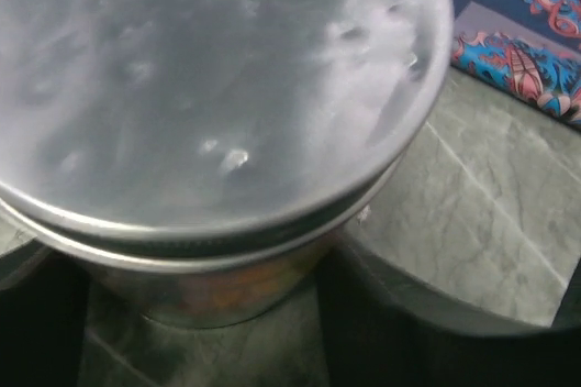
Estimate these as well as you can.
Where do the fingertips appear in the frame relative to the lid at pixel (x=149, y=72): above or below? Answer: Below.
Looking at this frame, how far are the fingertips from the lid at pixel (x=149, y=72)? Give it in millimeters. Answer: 89 millimeters.
